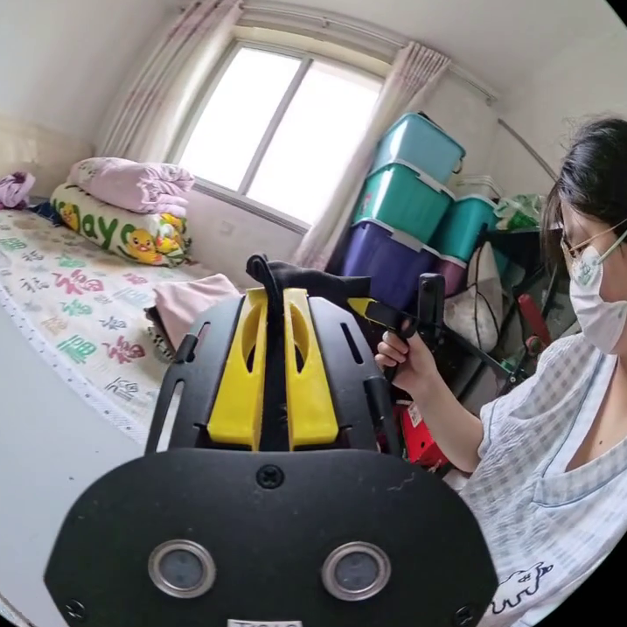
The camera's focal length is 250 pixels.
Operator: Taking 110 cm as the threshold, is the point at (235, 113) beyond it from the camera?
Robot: Yes.
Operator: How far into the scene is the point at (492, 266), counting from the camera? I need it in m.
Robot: 0.917
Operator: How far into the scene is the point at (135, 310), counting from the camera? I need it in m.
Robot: 0.785
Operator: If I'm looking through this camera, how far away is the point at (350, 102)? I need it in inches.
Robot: 57.7
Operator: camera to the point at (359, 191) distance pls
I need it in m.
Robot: 1.333
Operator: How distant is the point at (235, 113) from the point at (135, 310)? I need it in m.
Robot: 1.825
